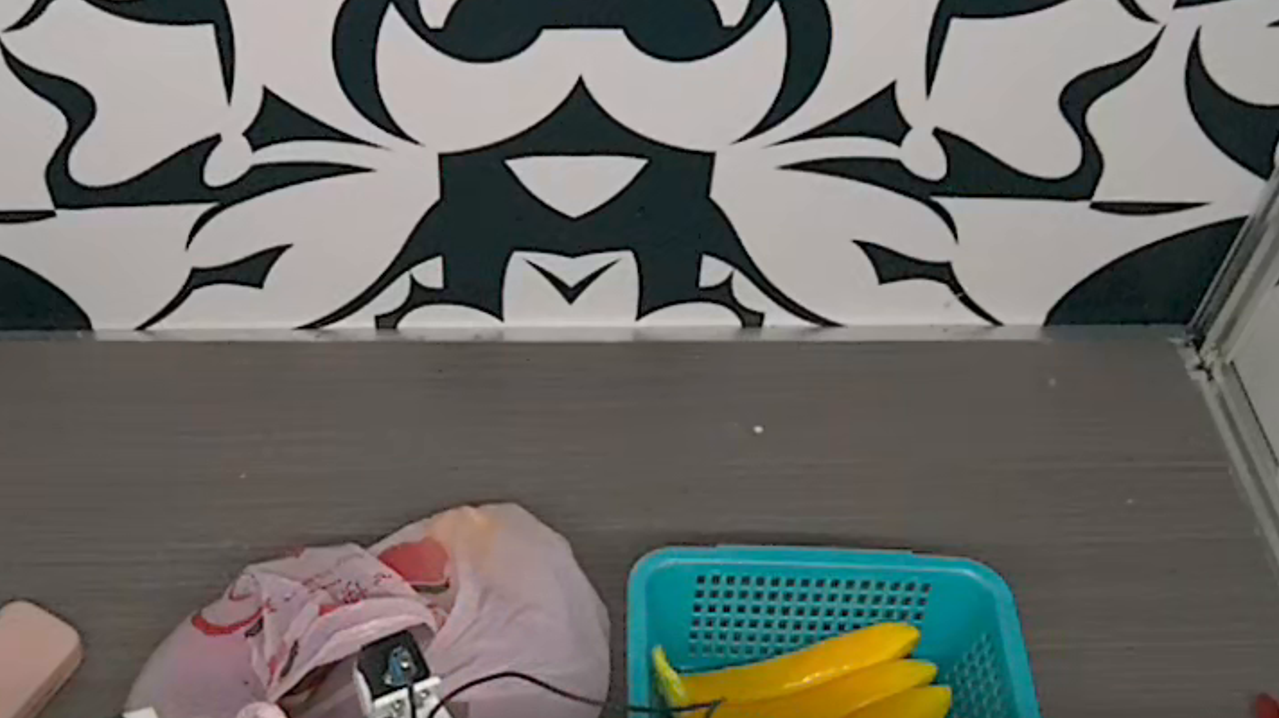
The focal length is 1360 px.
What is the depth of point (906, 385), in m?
1.229
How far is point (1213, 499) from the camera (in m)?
1.143
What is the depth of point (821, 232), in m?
1.218
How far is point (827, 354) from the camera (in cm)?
127.9
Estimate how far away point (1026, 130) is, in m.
1.144
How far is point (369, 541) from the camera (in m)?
0.998
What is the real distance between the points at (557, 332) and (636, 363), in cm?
8.3
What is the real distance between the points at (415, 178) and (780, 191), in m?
0.315
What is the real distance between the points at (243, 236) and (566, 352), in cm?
31.1
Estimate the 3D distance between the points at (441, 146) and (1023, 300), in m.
0.567
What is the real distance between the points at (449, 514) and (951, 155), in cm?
53.5
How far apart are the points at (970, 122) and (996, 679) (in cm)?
48.3
